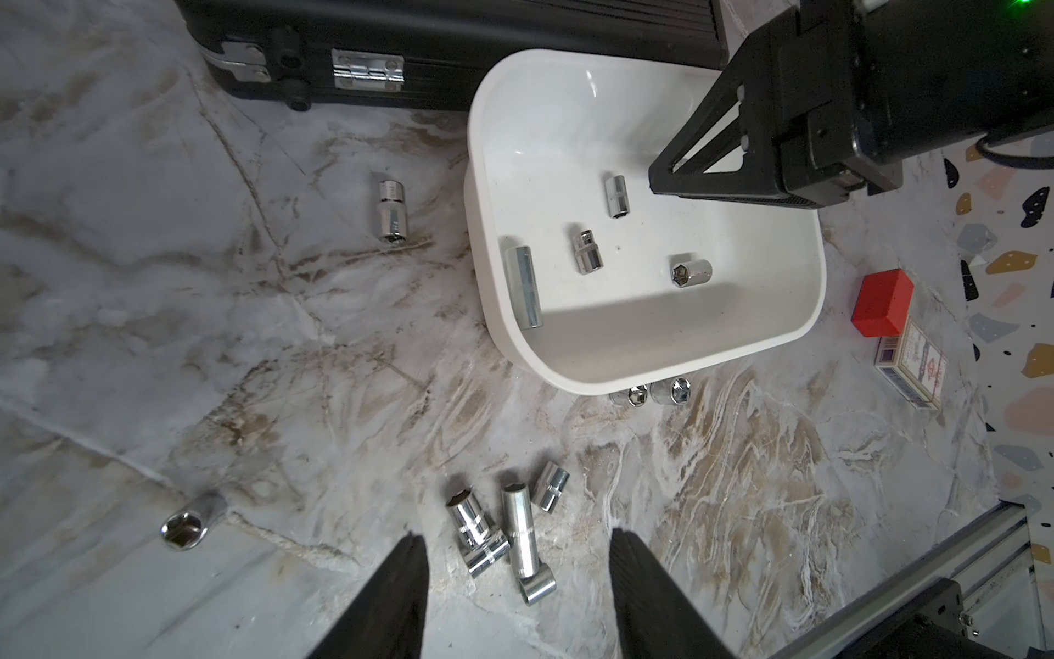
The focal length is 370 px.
How long do you think the red block at pixel column 881, row 301 is?
approx. 6.5 centimetres
Find the depth of the red block at pixel column 881, row 301.
approx. 36.3 centimetres
Give me the range from the camera to the small printed carton at pixel column 913, row 366.
approx. 37.9 centimetres
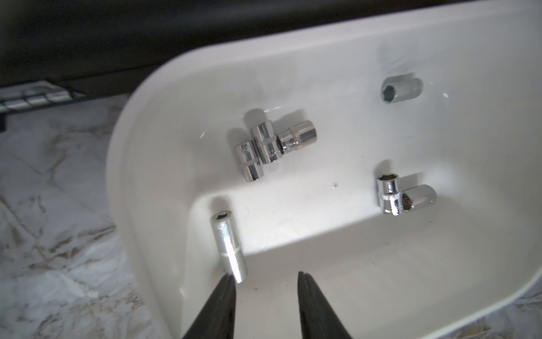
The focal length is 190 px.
How long do you think the long socket at pixel column 228, row 246 is?
approx. 5.3 centimetres
Find the depth of the long socket at pixel column 228, row 246.
approx. 13.8 centimetres
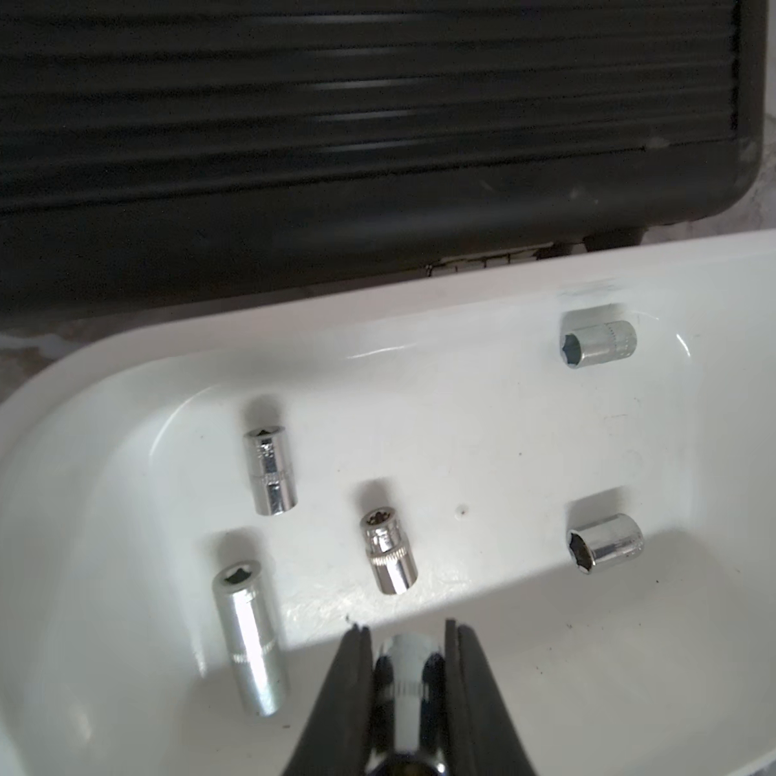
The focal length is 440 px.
Find the depth of the long socket at pixel column 246, row 643.
approx. 14.5 centimetres
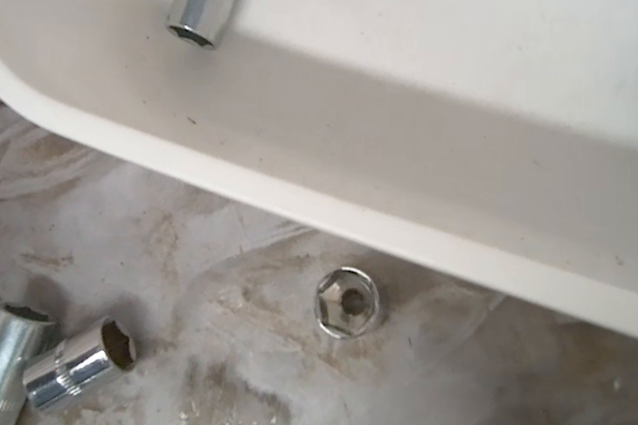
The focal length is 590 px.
Find the depth of the mid-frame upright socket at pixel column 346, row 304.
approx. 16.6 centimetres
